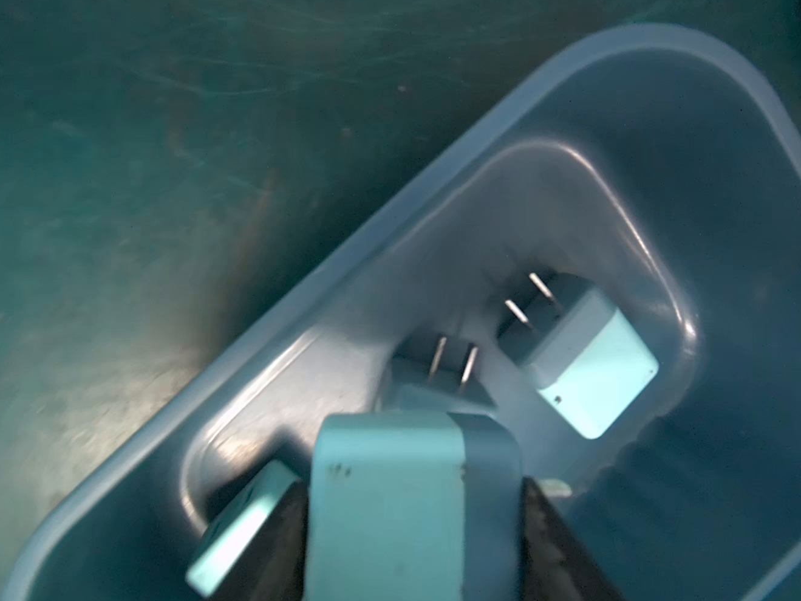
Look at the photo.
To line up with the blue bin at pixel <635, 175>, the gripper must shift right.
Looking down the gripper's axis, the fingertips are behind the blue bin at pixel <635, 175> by 10.2 centimeters.
